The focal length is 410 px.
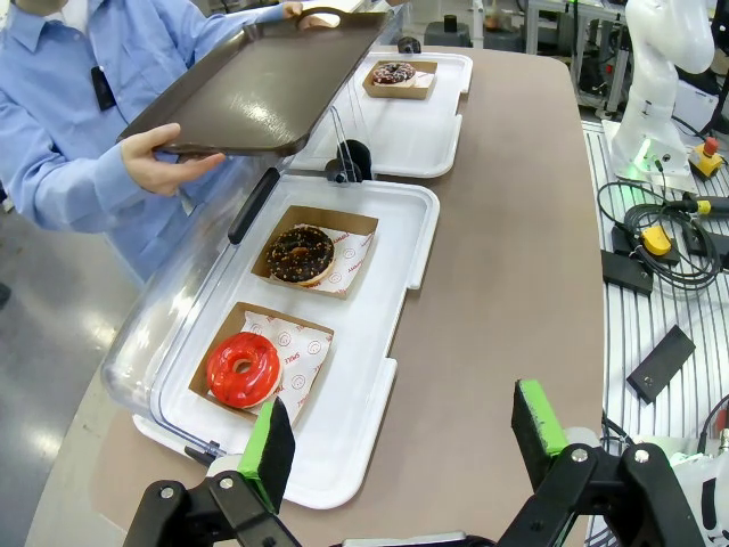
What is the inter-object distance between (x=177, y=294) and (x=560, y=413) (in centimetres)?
41.3

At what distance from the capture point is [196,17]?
60.0 cm

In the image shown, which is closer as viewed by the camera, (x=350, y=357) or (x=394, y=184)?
(x=350, y=357)

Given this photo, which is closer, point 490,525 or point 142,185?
point 490,525

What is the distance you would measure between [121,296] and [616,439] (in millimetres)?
1979

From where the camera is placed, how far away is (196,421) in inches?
17.74

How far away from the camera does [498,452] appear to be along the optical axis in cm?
39.7

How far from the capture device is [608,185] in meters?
0.79

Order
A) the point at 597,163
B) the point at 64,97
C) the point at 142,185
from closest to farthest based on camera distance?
the point at 142,185, the point at 64,97, the point at 597,163

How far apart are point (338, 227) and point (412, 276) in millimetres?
146

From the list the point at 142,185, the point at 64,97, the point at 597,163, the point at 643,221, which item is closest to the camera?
the point at 142,185

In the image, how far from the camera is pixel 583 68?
7.120 feet

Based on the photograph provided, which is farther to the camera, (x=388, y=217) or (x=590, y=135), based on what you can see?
(x=590, y=135)

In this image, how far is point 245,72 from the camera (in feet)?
1.75

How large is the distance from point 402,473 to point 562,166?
21.60 inches

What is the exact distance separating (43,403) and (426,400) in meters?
1.91

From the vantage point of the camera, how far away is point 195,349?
512 mm

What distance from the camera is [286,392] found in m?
0.46

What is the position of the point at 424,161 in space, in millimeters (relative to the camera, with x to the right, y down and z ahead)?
(102, -196, 663)

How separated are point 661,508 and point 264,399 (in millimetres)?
432

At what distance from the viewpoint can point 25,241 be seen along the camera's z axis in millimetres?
2172

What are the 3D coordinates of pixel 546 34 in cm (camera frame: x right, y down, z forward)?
(139.0, -185.8, 253.5)

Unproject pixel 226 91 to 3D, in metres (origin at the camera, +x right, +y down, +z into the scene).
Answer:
(-0.188, -0.258, 0.506)
